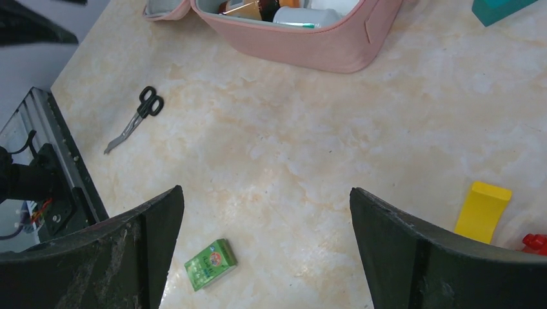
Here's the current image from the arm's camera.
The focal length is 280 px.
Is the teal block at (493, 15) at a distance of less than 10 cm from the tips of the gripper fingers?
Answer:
no
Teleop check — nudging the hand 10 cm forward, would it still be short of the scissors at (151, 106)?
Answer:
yes
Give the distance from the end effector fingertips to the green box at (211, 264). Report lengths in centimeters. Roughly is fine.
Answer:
21
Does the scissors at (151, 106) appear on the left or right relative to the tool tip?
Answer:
left
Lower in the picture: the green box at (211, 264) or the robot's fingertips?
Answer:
the green box at (211, 264)
